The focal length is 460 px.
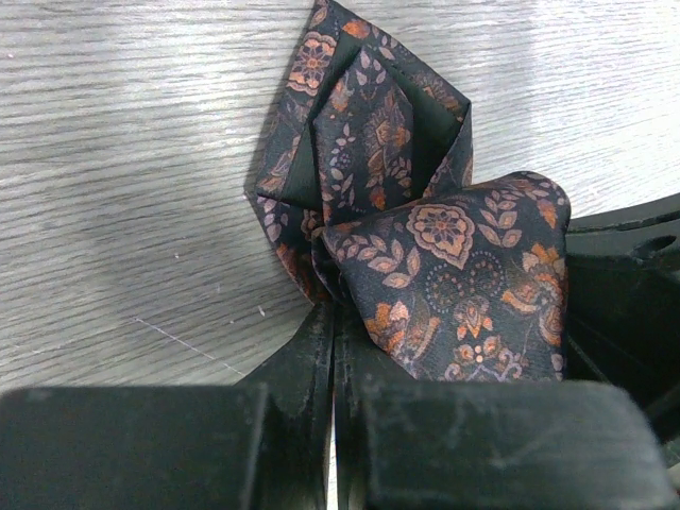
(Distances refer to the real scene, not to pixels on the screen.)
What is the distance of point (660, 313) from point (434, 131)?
0.079m

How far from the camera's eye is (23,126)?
0.307 feet

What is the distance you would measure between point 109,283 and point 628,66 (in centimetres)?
23.6

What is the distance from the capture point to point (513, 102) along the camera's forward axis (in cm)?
17.5

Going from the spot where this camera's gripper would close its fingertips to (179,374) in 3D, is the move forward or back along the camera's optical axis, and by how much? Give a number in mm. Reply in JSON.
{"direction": "back", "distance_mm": 21}

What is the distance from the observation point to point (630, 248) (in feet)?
0.345

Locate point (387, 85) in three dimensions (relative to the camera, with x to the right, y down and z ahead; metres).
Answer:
(0.013, -0.048, 0.130)

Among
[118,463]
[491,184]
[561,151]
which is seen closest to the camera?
[118,463]

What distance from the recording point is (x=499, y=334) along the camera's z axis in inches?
4.28

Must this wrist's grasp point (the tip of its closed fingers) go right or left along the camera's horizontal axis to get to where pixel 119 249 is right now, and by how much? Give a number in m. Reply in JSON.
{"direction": "left", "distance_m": 0.050}

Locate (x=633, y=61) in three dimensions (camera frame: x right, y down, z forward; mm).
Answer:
(138, -91, 214)

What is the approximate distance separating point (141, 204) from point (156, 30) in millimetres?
40

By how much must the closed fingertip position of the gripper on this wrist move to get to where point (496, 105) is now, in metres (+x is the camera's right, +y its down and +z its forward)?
(0.061, -0.074, 0.021)

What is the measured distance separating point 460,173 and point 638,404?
0.082 meters

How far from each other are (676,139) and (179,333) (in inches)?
11.32

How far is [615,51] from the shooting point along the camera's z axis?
0.204 meters

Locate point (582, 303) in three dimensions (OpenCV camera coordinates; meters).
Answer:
(0.067, 0.013, 0.127)

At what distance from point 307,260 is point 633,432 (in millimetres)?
108

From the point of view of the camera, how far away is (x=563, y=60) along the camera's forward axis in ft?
0.606

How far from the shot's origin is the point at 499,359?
0.109m

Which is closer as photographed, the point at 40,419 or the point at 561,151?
the point at 40,419

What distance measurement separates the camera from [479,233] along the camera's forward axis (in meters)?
0.110

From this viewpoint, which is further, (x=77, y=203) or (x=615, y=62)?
(x=615, y=62)

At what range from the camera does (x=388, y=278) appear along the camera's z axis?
0.335ft

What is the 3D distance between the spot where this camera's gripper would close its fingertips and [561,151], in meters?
0.130

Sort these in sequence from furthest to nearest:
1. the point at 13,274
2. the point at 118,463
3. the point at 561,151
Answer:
the point at 561,151 > the point at 13,274 > the point at 118,463

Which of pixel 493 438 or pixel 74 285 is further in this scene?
pixel 74 285
